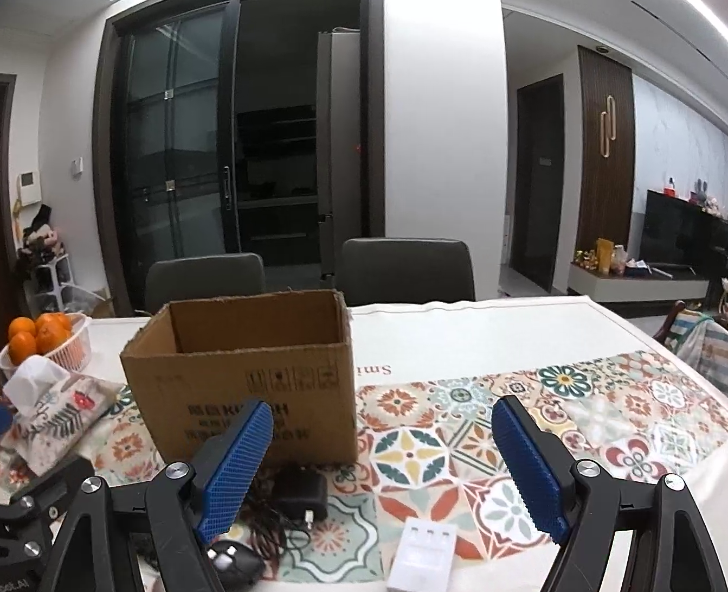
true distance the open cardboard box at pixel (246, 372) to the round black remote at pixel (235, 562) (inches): 6.6
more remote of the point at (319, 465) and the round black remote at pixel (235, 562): point at (319, 465)
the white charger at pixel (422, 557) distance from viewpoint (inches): 8.1
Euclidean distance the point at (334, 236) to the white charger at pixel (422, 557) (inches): 64.4
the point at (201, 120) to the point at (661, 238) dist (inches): 145.6
